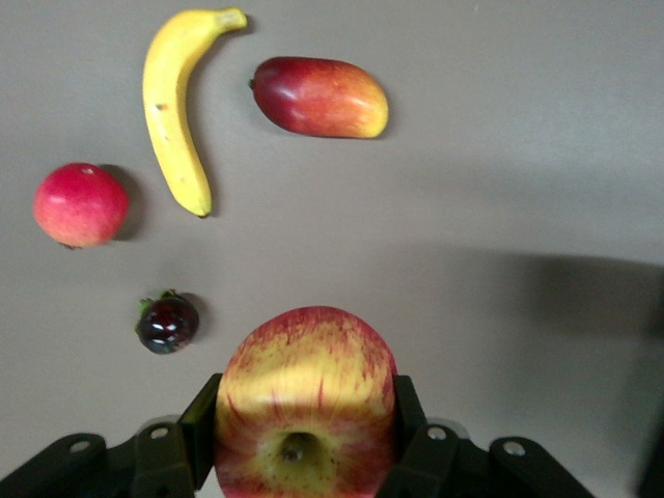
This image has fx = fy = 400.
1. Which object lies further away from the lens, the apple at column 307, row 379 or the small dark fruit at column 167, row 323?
The small dark fruit.
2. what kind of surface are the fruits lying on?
a plain gray surface
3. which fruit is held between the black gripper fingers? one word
apple
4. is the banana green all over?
no, it's yellow
